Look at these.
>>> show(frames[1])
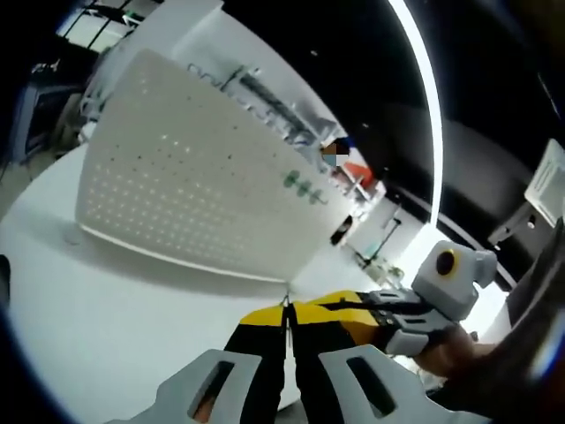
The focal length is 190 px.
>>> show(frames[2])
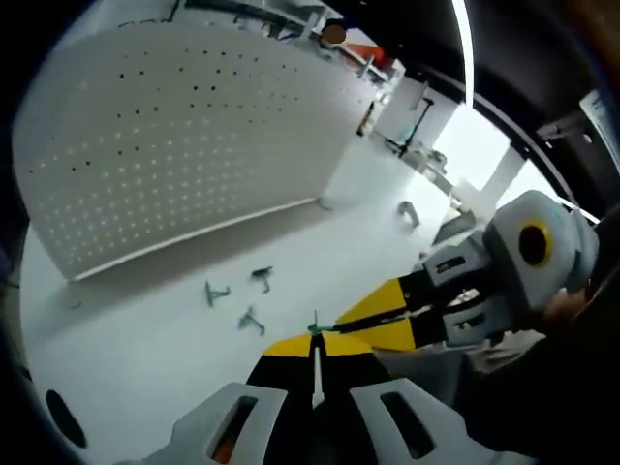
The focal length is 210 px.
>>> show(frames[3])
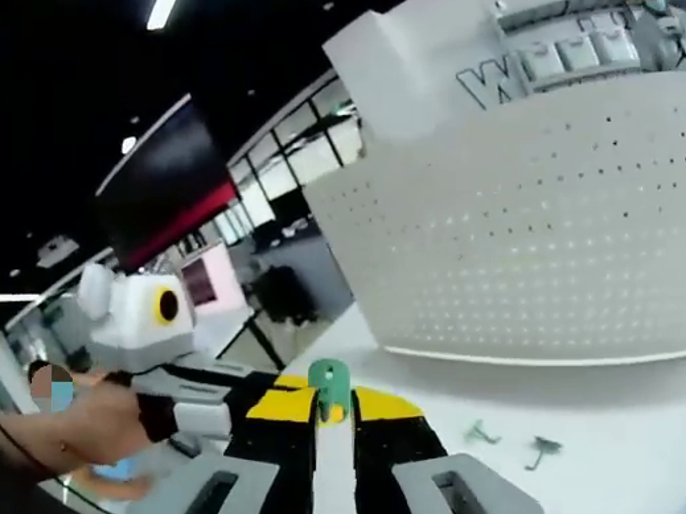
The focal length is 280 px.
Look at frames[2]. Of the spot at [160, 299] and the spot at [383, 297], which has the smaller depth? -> spot at [383, 297]
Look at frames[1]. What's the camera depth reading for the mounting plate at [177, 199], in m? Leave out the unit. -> 0.32
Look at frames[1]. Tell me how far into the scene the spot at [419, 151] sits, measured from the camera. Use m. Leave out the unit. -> 2.53
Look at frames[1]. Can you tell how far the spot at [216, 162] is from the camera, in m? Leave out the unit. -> 0.33
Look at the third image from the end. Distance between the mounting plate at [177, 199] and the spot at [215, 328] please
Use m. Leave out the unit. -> 0.27
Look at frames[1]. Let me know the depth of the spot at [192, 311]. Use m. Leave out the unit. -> 0.31
